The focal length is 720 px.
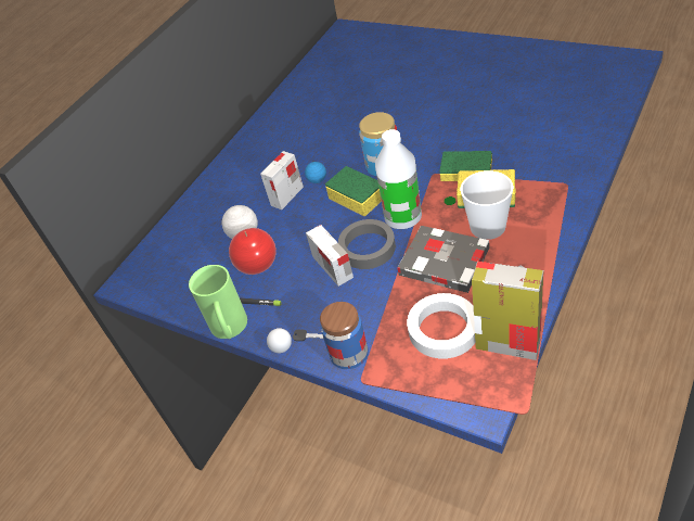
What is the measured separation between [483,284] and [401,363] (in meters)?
0.201

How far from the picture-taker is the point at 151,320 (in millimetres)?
1283

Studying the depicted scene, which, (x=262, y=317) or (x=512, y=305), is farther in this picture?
(x=262, y=317)

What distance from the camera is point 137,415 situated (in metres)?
1.980

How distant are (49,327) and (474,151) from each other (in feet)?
5.061

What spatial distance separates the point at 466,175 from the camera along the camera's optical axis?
1324 millimetres

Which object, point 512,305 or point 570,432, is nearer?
point 512,305

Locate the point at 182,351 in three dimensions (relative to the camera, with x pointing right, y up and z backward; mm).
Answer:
(-376, -207, -1635)

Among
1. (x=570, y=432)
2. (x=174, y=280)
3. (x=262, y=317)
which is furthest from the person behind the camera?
(x=570, y=432)

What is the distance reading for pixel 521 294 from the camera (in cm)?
97.9

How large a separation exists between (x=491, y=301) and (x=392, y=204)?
325 millimetres

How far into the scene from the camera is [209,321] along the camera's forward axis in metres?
1.178

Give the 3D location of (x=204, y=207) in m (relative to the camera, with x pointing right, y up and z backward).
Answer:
(-0.288, 0.106, -1.445)

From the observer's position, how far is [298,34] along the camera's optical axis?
5.715 ft

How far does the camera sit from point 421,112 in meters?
1.537

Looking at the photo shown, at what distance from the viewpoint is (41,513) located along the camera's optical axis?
1.820 meters

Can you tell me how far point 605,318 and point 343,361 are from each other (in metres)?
1.096

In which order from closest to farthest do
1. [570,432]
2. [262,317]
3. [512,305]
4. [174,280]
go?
[512,305] → [262,317] → [174,280] → [570,432]

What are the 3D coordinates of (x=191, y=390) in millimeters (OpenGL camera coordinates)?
(-371, -309, -1703)

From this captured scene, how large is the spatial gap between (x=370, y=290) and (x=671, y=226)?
1283 mm

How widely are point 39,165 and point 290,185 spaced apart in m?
0.458

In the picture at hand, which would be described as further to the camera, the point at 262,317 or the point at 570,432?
the point at 570,432

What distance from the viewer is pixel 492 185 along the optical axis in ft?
4.095
